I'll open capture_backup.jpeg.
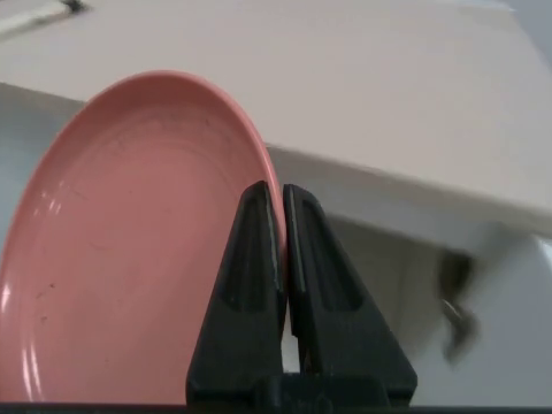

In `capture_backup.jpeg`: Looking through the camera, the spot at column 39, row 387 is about 17.6 cm away.
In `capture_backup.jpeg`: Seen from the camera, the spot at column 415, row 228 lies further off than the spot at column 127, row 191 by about 12.6 cm.
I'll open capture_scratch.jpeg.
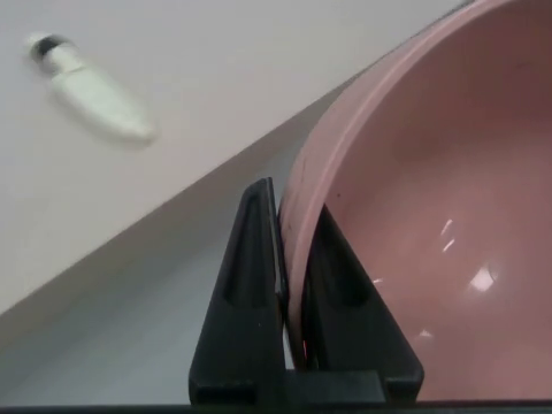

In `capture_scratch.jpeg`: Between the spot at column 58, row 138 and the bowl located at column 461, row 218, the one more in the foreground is the bowl located at column 461, row 218.
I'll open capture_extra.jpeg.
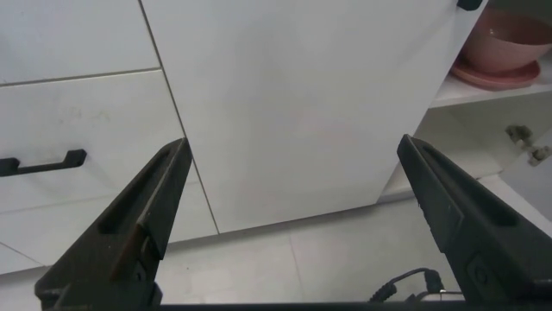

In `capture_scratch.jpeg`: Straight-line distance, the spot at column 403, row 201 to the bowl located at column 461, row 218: 2.8 cm.
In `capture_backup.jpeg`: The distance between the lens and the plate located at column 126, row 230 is 18.2 cm.
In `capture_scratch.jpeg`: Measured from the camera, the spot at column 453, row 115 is 12.7 cm away.
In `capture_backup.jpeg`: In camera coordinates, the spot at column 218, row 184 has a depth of 15.9 cm.
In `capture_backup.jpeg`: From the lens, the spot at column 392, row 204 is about 30.5 cm away.
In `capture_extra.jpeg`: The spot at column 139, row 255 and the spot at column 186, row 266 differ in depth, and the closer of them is the spot at column 139, row 255.
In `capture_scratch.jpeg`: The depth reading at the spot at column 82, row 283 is 16.8 cm.
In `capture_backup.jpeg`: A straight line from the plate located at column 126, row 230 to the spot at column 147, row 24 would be 44.7 cm long.
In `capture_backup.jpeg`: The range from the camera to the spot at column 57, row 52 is 41.4 cm.
